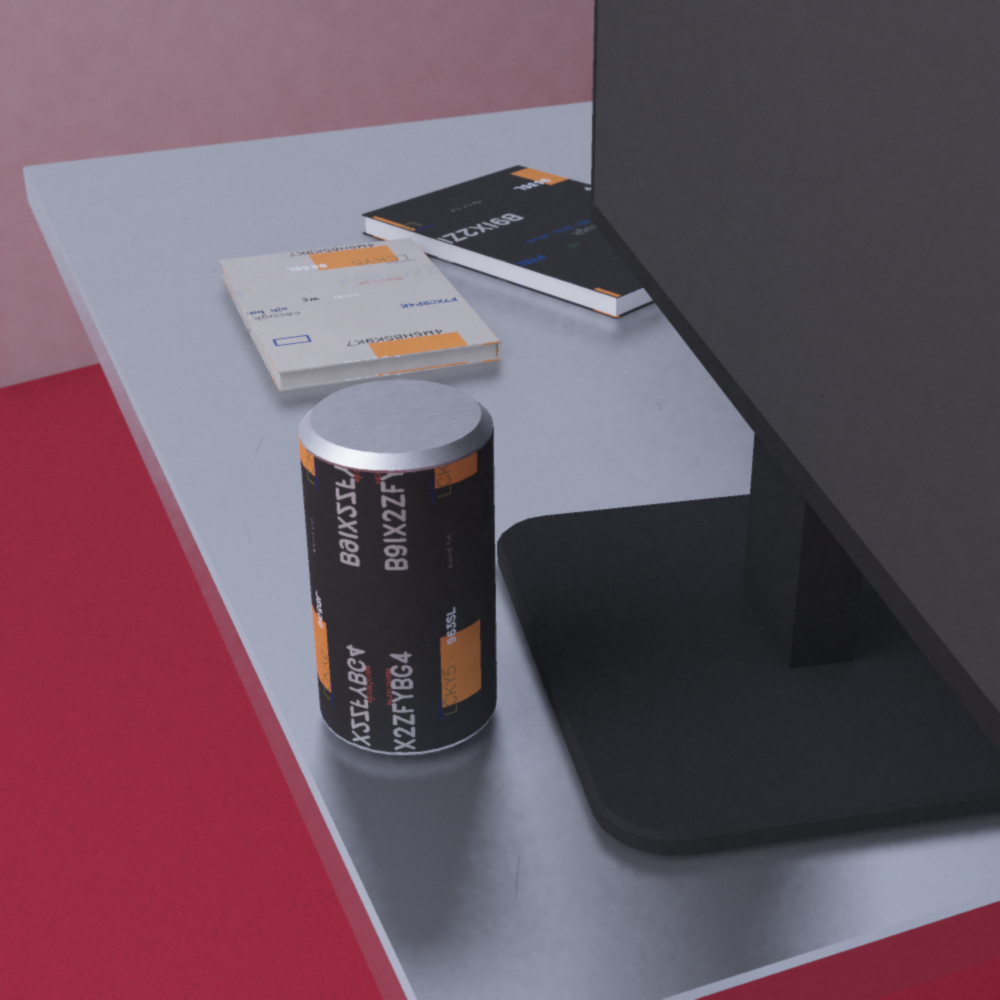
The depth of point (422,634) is 537 mm.
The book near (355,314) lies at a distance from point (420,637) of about 406 mm.
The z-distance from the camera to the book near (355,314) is 909 mm.
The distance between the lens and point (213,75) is 2938 mm.
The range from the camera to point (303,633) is 637 mm.
